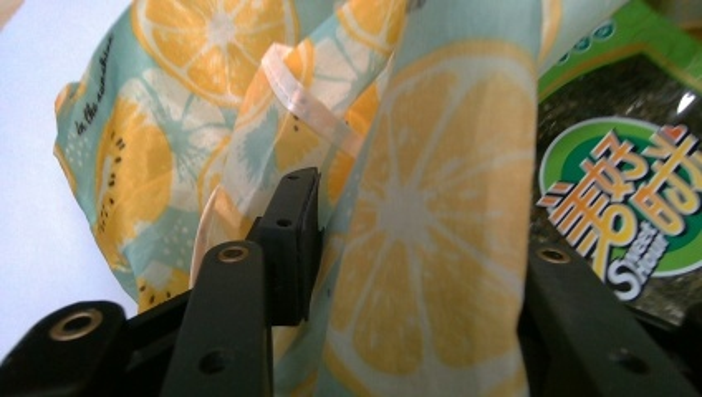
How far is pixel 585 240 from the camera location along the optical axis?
0.329ft

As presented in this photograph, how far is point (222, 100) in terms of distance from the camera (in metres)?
0.112

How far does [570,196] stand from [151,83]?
131mm

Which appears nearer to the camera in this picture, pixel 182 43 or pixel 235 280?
pixel 235 280

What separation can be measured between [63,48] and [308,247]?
7.74 inches

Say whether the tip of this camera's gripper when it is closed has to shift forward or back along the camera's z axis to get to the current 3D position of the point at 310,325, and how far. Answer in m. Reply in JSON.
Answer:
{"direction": "back", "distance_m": 0.028}

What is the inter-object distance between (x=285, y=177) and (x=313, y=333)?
0.125ft

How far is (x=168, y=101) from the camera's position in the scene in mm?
111

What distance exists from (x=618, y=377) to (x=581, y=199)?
7.4 cm

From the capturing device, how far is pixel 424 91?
6.4 centimetres

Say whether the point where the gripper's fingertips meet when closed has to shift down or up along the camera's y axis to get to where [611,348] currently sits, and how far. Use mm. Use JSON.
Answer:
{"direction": "down", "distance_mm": 18}

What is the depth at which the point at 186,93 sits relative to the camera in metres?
0.113

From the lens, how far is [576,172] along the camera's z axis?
10.8 cm

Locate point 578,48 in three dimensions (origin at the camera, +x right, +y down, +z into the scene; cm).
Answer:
(7.8, -5.2, 12.3)

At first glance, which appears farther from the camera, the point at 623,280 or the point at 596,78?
the point at 596,78

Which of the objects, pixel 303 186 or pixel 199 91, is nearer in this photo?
pixel 303 186

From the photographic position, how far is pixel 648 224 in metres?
0.101

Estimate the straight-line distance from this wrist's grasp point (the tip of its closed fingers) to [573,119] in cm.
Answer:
6.8

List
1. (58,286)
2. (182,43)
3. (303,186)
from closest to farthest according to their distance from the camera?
(303,186) → (182,43) → (58,286)

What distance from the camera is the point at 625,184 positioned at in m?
0.106

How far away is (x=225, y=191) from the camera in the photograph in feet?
0.324

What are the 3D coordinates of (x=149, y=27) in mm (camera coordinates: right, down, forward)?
(-63, -54, 112)

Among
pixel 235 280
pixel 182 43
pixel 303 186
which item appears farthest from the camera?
pixel 182 43

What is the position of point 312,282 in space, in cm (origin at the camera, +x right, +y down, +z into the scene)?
(-0.9, 1.9, 8.3)

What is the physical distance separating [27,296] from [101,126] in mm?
77

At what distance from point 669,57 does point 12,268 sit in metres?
0.251

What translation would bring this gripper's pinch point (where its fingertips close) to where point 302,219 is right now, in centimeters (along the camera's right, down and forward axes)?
(-2.0, 0.2, -3.4)
